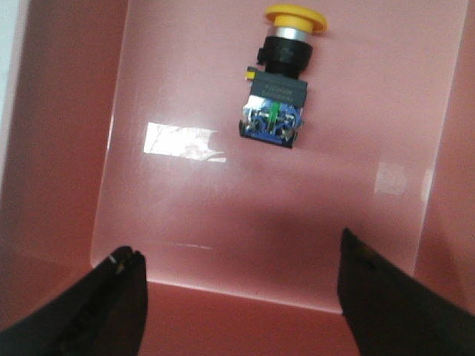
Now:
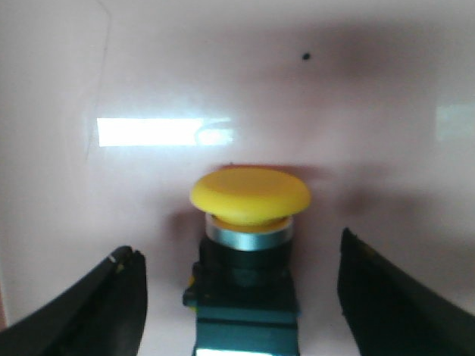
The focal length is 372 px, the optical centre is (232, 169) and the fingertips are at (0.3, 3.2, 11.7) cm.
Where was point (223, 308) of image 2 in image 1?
[269, 74]
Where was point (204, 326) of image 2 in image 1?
[256, 83]
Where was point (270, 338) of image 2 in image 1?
[290, 95]
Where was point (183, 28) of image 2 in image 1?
out of view
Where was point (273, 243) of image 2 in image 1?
[303, 39]
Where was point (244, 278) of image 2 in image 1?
[285, 56]
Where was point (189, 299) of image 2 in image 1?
[251, 68]
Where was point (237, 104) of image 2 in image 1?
out of view
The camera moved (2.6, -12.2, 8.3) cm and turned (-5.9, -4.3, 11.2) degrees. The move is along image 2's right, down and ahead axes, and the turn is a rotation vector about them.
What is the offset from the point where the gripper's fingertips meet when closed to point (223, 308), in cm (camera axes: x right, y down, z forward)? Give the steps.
Same point in image 1: (269, 74)
Lens distortion: small
Without the rotation = (269, 74) rotated by (5.9, 4.3, -11.2) degrees = (275, 23)
Shift in y = 23 - 308 = -285 px
Pixels from centre = 23 - 169 = -146 px
Depth = (focal length · move down - pixels from centre · move ahead) / shift = (372 · (-12.2) - (-146) · 8.3) / (-285) = (-4538.4 - (-1211.8)) / (-285) = -3326.6 / (-285) = 11.7 cm
Right of the camera = (x - centre x) · depth / focal length = (223 - 232) · 11.7 / 372 = -0.3 cm
Down from the camera = (y - centre y) · depth / focal length = (308 - 169) · 11.7 / 372 = 4.4 cm
From the fingertips = (right, down, depth) - fingertips = (-0.3, 4.4, 11.7) - (0.3, 3.2, 11.7) = (-0.6, 1.2, 0.0) cm
Between the fingers? maybe
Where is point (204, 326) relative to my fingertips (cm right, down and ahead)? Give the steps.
Same point in image 1: (256, 83)
Lens distortion: small
Without the rotation = (256, 83) rotated by (5.9, 4.3, -11.2) degrees = (264, 35)
Shift in y = 35 - 326 = -291 px
Pixels from centre = 35 - 169 = -134 px
Depth = (focal length · move down - pixels from centre · move ahead) / shift = (372 · (-12.2) - (-134) · 8.3) / (-291) = (-4538.4 - (-1112.2)) / (-291) = -3426.2 / (-291) = 11.8 cm
Right of the camera = (x - centre x) · depth / focal length = (204 - 232) · 11.8 / 372 = -0.9 cm
Down from the camera = (y - centre y) · depth / focal length = (326 - 169) · 11.8 / 372 = 5.0 cm
From the fingertips = (right, down, depth) - fingertips = (-0.9, 5.0, 11.8) - (0.3, 3.2, 11.7) = (-1.2, 1.8, 0.1) cm
Between the fingers? maybe
